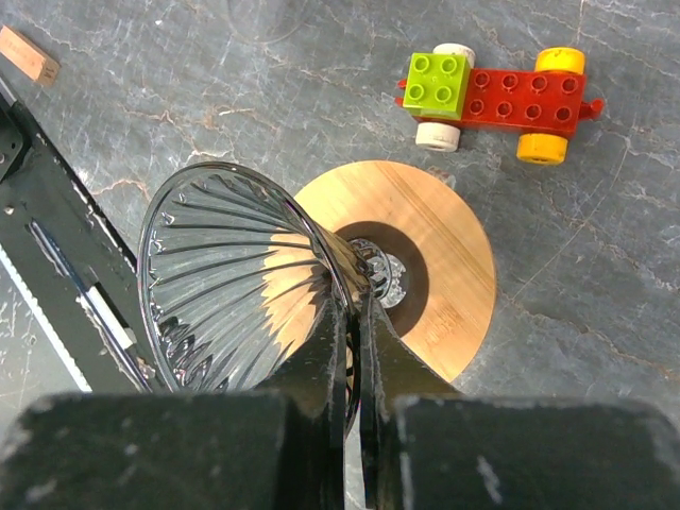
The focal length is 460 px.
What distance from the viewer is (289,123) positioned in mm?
351

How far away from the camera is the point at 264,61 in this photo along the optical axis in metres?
0.360

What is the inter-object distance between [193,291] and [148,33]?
316 millimetres

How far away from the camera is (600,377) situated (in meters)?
0.266

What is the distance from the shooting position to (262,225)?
184mm

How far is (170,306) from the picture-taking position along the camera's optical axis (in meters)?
0.193

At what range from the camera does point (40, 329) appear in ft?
1.514

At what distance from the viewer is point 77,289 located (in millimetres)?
440

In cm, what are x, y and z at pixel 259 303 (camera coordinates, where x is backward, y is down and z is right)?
(-20.6, 2.2, -3.5)

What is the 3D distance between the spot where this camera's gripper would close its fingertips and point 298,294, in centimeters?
6.5

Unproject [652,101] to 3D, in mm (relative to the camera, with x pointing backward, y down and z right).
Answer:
(-255, -89, 180)

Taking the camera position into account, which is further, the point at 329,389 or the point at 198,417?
the point at 329,389

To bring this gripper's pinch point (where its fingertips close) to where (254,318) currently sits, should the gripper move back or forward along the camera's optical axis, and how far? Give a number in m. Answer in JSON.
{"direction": "forward", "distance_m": 0.056}

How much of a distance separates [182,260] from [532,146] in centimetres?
19.9

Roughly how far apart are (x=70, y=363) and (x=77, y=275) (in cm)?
8.4

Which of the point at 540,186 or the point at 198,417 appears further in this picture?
the point at 540,186

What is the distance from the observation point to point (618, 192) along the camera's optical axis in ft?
0.859

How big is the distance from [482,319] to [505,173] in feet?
0.408

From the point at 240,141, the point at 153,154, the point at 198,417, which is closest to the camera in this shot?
the point at 198,417

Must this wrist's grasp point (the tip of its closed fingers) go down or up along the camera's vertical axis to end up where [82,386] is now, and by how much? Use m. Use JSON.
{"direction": "down", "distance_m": 0.106}

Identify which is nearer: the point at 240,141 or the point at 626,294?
the point at 626,294

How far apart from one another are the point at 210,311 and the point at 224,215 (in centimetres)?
4.8

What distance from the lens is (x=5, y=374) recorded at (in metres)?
0.483

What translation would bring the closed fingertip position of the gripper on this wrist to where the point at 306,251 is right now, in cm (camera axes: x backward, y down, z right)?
(-5.1, -1.9, -2.0)

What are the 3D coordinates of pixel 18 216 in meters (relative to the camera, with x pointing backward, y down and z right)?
(-0.473, -0.039, -0.322)

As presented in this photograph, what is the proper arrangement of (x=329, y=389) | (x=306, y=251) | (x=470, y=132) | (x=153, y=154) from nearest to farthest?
(x=329, y=389) → (x=306, y=251) → (x=470, y=132) → (x=153, y=154)

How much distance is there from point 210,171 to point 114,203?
0.317 metres
